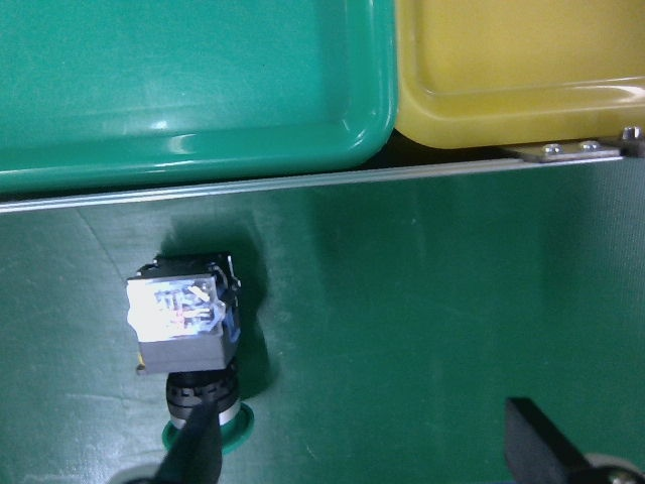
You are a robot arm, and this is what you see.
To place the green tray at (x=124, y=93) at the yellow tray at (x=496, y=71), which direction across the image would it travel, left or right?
Right.
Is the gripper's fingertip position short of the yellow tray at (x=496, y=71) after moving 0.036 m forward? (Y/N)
Y.
